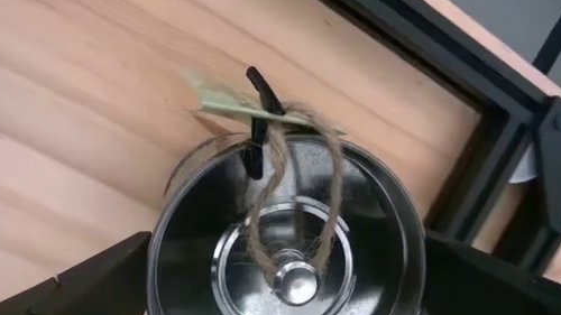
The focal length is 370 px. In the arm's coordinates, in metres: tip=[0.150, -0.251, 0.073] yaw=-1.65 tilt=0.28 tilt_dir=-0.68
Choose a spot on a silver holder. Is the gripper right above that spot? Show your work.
Silver holder: at (285, 265)
Spot straight below the gripper: (282, 245)
Offset right in the image ≈ -0.005 m
Offset up in the image ≈ 0.002 m
Image right, in the arm's axes = (cos(yaw), sin(yaw)) = (cos(-1.65), sin(-1.65)) = (-0.079, -0.997)
Image up, in the arm's axes = (-sin(yaw), cos(yaw)) = (0.997, -0.079)
Move = offset right × image right + offset up × image up = -0.005 × (-0.079, -0.997) + 0.002 × (0.997, -0.079) = (0.002, 0.005) m
New position = tip + move = (0.150, -0.251) + (0.002, 0.005) = (0.152, -0.246) m
Length of the move = √(0.002² + 0.005²) = 0.005 m
Lined up (within 0.02 m)? 0.005 < 0.02, so yes
